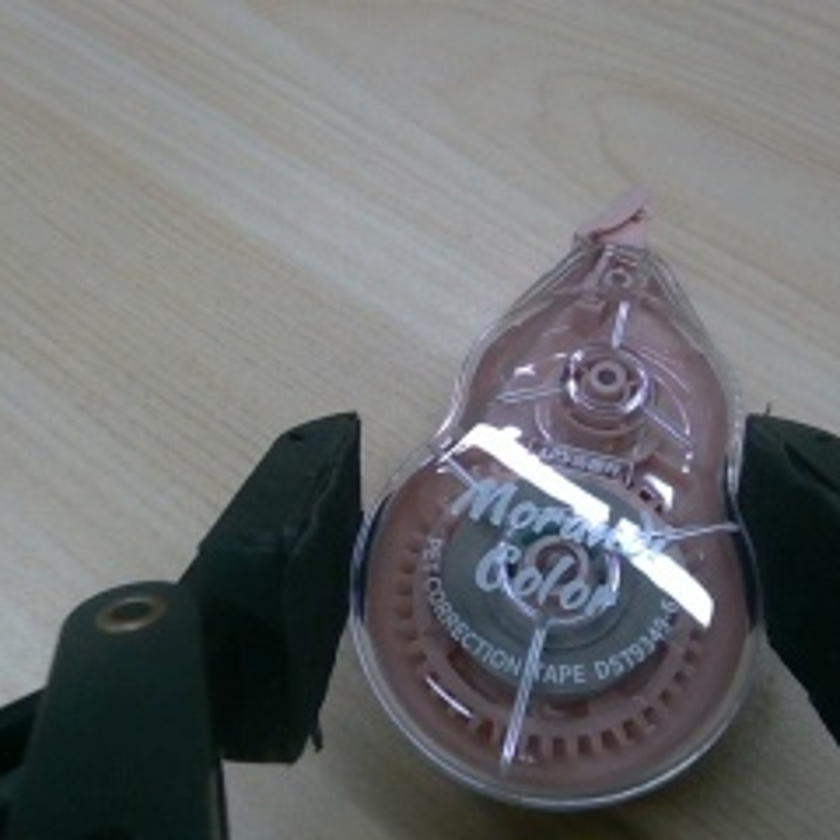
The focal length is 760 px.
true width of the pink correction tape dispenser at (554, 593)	4.1 cm
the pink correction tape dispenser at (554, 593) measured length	6.0 cm
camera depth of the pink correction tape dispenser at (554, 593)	7.9 cm
